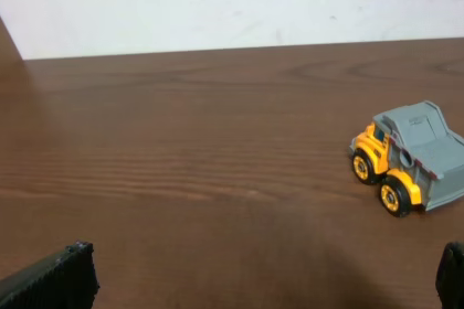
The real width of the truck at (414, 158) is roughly 8.9 centimetres.
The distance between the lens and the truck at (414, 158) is 26.6 centimetres.
